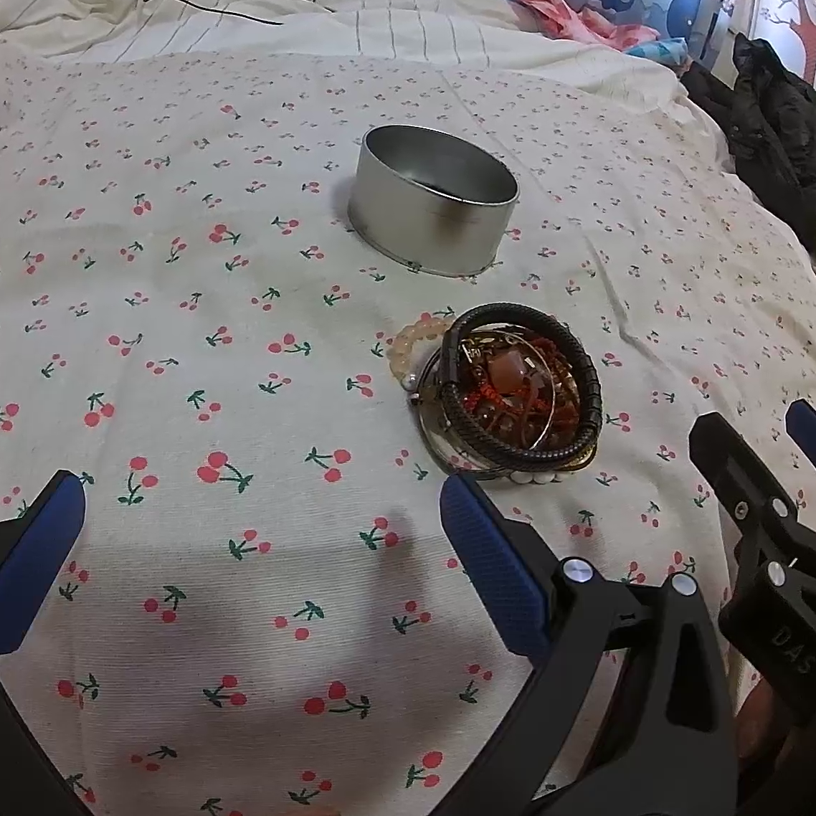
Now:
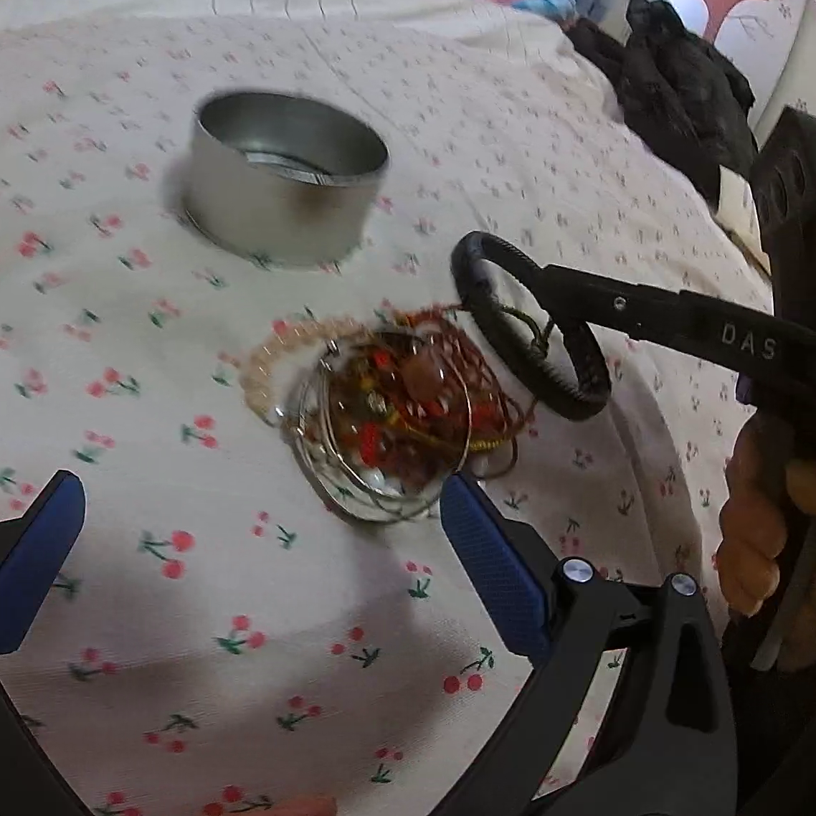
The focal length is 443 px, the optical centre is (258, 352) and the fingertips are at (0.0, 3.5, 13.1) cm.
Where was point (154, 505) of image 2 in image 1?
[317, 431]
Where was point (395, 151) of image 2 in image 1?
[523, 188]
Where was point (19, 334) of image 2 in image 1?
[209, 300]
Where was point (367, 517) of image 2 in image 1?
[475, 472]
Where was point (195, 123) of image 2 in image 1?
[359, 151]
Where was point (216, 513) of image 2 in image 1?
[364, 444]
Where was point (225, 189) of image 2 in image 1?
[389, 205]
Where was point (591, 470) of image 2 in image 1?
[673, 464]
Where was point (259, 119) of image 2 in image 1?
[413, 153]
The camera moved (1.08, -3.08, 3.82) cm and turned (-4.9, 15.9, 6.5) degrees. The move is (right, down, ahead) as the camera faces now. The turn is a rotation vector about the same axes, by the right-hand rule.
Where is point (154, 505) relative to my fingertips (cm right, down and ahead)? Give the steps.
Same point in image 1: (317, 431)
Lens distortion: small
Corrected for the turn = (317, 431) rotated by (4.9, -15.9, -6.5) degrees = (200, 392)
Disparity in y = 392 − 505 = -113 px
Pixels from centre = 392 − 352 = 40 px
Depth = (focal length × move down − pixels from centre × move ahead) ÷ disparity = (443 × (-3.08) − 40 × 3.82) ÷ (-113) = (-1364.44 − 152.8) ÷ (-113) = -1517.24 ÷ (-113) = 13.4 cm
Right of the camera ≈ -3.4 cm
Down from the camera ≈ 4.9 cm
From the fingertips = (right, down, depth) − fingertips = (-3.4, 4.9, 13.4) − (0.0, 3.5, 13.1) = (-3.4, 1.4, 0.3) cm
Between the fingers? maybe
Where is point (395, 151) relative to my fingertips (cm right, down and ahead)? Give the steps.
Same point in image 1: (523, 188)
Lens distortion: too large to triangulate
Estimated depth ≈ 27.7 cm
Right of the camera ≈ 9.6 cm
Down from the camera ≈ -14.1 cm
From the fingertips = (right, down, depth) − fingertips = (9.6, -14.1, 27.7) − (0.0, 3.5, 13.1) = (9.6, -17.6, 14.6) cm
Between the fingers? no
